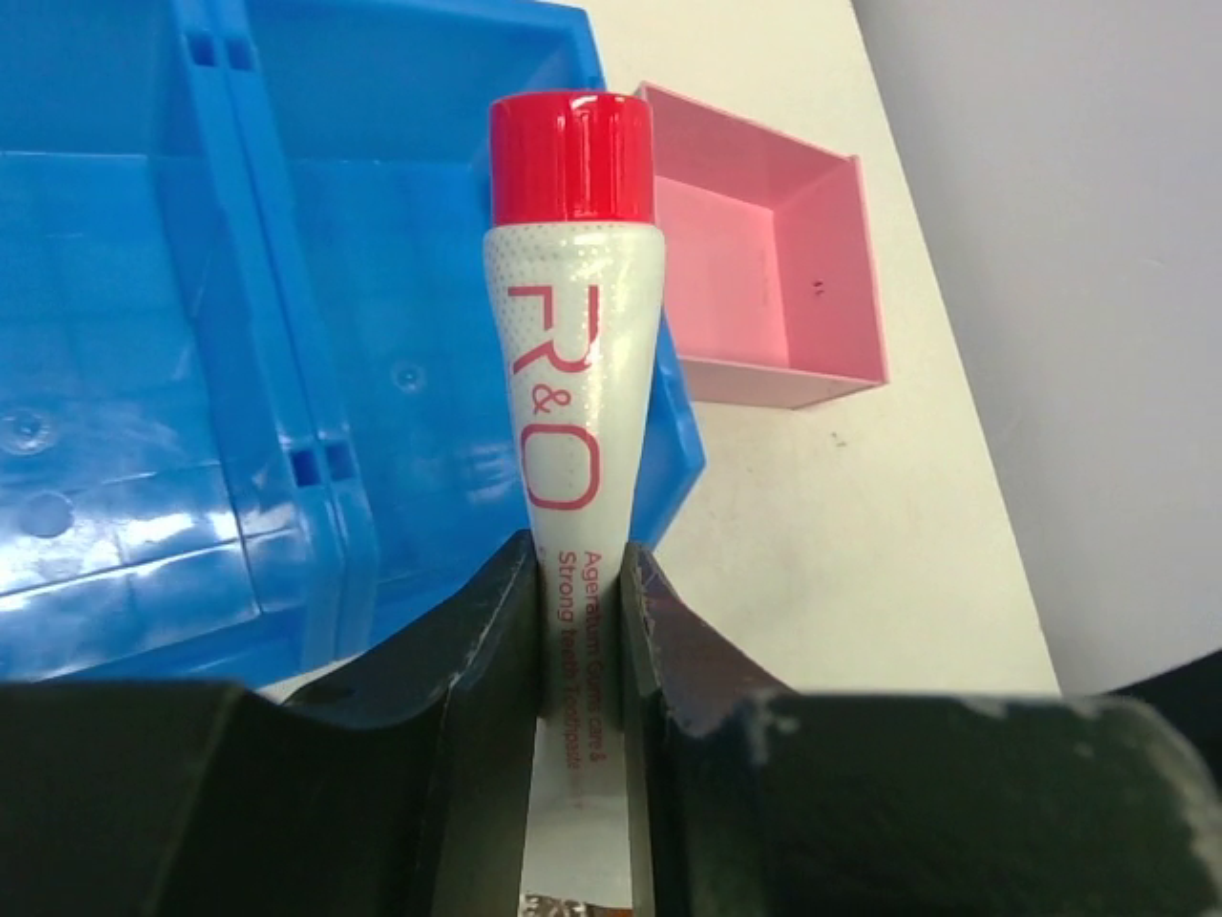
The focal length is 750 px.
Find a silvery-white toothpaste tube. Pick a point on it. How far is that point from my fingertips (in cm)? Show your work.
Where the fingertips would meet: pixel (581, 553), depth ≈ 14.9 cm
Silvery-white toothpaste tube: pixel (575, 253), depth ≈ 11.0 cm
Forward = object depth - fingertip depth = 11.0 - 14.9 = -3.9 cm
Right of the fingertips ≈ 0.0 cm
Down from the fingertips ≈ -4.8 cm
Total distance = √(forward² + right² + down²) = √((-3.9)² + 0.0² + (-4.8)²) = 6.2 cm
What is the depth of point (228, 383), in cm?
27.9
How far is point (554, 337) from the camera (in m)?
0.114
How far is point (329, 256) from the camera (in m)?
0.350
